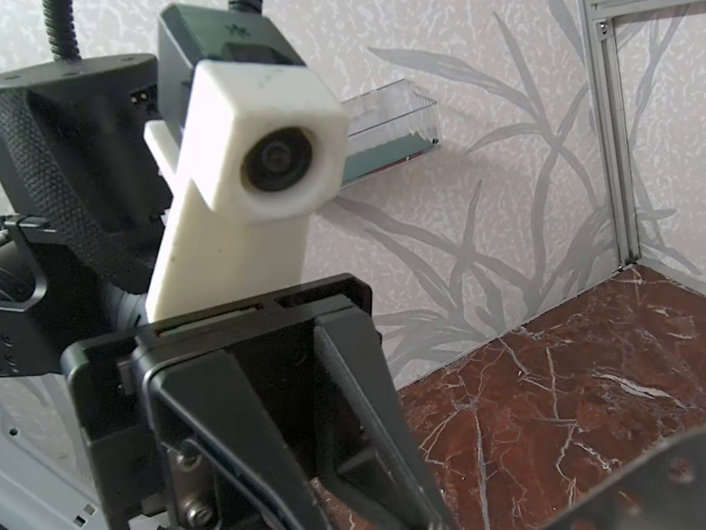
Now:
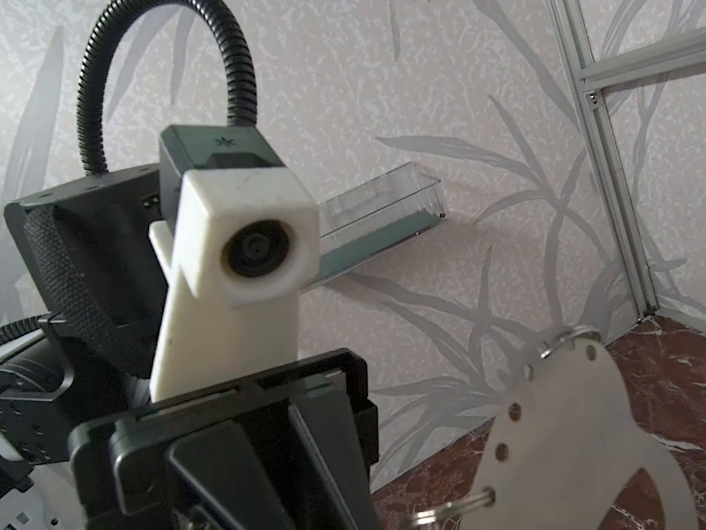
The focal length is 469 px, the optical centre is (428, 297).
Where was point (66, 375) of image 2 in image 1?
moved
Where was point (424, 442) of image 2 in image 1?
[398, 373]
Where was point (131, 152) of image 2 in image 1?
[91, 36]
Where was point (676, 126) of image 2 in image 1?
[686, 67]
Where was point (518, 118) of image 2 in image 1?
[521, 43]
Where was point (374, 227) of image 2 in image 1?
[362, 147]
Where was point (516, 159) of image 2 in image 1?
[515, 88]
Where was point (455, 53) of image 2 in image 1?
out of view
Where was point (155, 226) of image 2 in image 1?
moved
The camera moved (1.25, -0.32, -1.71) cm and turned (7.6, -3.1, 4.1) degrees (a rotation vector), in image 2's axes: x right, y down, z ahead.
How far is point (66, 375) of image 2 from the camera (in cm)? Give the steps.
In image 1: it moved, so can't triangulate
Depth ≈ 22.2 cm
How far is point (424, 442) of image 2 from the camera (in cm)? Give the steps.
In image 1: (398, 373)
Lens distortion: small, but non-square pixels can throw off triangulation
Depth ≈ 83.5 cm
